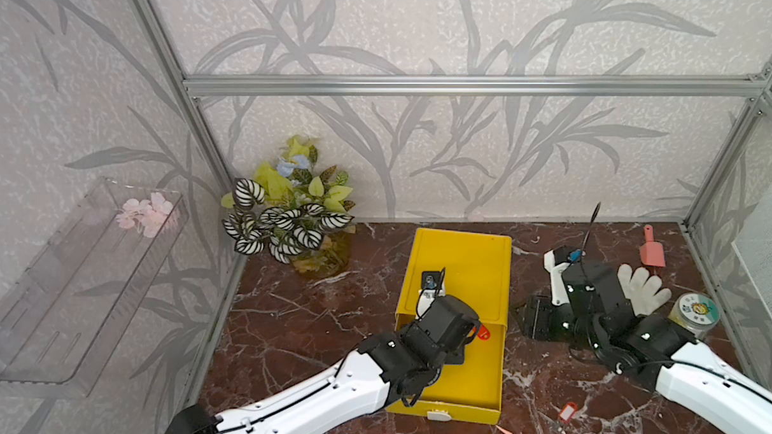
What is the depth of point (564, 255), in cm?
70.4
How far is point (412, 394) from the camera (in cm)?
59.0
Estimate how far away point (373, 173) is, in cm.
115.7
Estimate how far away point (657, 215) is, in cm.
127.2
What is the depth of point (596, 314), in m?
0.598
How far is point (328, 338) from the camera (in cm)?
100.9
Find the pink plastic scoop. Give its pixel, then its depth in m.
(653, 255), 1.132 m
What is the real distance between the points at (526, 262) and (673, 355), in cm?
63.2
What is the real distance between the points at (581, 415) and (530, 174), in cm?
58.2
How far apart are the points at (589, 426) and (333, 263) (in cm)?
66.3
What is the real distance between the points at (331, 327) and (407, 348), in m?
0.475
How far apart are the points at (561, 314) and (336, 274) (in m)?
0.624
